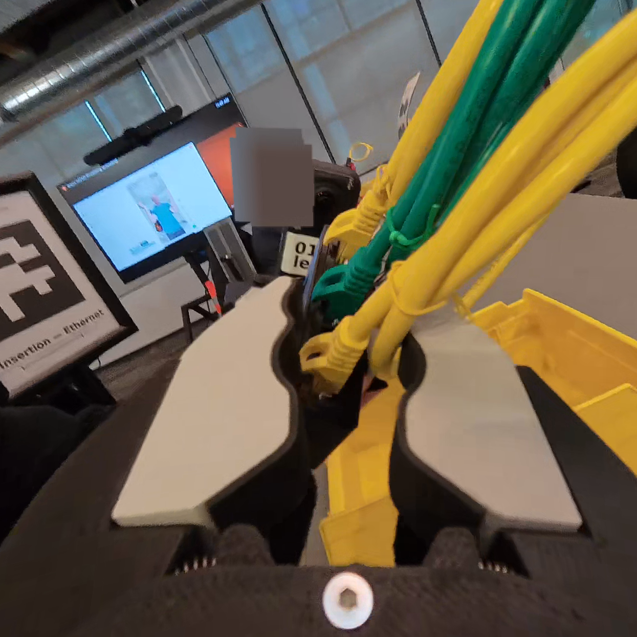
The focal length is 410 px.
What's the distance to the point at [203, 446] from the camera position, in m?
0.074 metres

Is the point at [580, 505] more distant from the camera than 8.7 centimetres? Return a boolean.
false

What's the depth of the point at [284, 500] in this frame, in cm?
7.3 centimetres

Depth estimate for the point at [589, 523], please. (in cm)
5.9 centimetres

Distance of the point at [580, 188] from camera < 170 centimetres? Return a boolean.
false

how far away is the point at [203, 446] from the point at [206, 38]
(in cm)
547.8 centimetres

